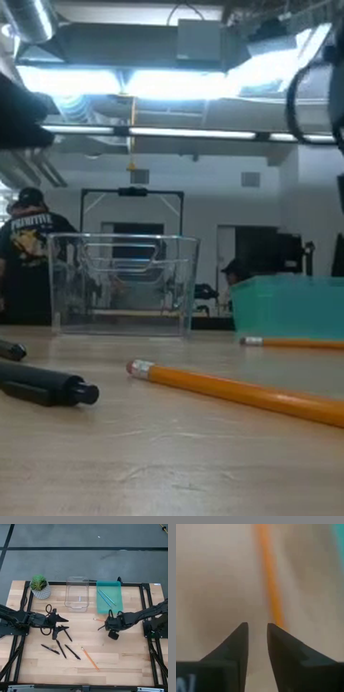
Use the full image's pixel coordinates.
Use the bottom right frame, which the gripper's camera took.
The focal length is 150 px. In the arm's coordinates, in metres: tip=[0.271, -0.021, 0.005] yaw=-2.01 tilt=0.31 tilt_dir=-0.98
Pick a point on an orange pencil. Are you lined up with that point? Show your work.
Orange pencil: pixel (269, 583)
Where the gripper would land: (254, 626)
Error right in the image: about 0.013 m
Error up in the image: about 0.035 m
Image right, in the arm's axes = (cos(yaw), sin(yaw)) = (cos(-2.01), sin(-2.01)) = (-0.425, -0.905)
Image up, in the arm's axes = (-sin(yaw), cos(yaw)) = (0.905, -0.425)
Move = error right * image right + error up * image up = 0.013 * (-0.425, -0.905) + 0.035 * (0.905, -0.425) = (0.026, -0.027) m
Goal = tip + move = (0.271, -0.021) + (0.026, -0.027) = (0.297, -0.048) m
Distance to move = sqrt(0.026^2 + (-0.027)^2) = 0.037 m
Lined up (within 0.02 m)? 0.037 >= 0.02, so no
